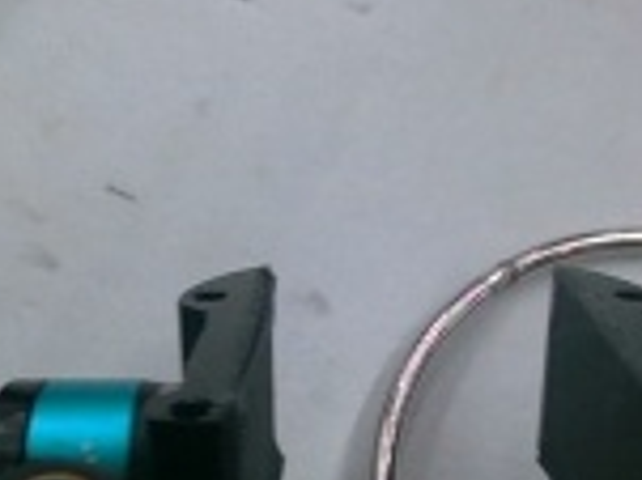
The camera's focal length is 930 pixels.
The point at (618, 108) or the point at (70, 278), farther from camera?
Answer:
It would be the point at (618, 108).
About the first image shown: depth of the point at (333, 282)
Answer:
The point at (333, 282) sits about 13.4 centimeters away.
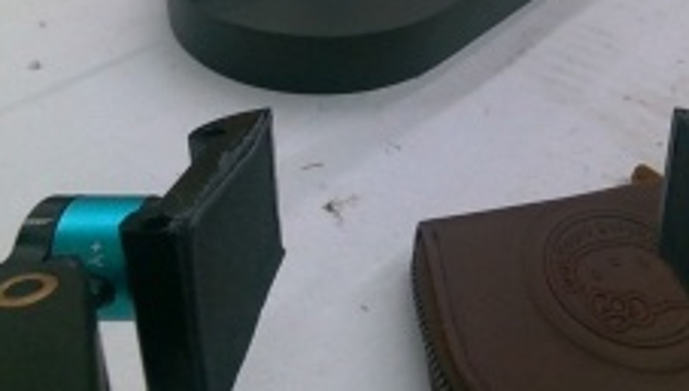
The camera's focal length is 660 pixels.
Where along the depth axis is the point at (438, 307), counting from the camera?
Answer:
I'd say 18.4 centimeters.
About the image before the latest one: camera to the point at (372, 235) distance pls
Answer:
Estimated at 13.8 centimeters.
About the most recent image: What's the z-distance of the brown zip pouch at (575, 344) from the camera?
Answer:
It's about 17.2 centimeters away.
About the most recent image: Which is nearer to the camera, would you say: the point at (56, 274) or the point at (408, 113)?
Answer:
The point at (56, 274) is closest.
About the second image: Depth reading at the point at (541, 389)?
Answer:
It's about 16.4 centimeters away.
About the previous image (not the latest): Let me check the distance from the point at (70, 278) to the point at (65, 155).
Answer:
I get 2.0 centimeters.
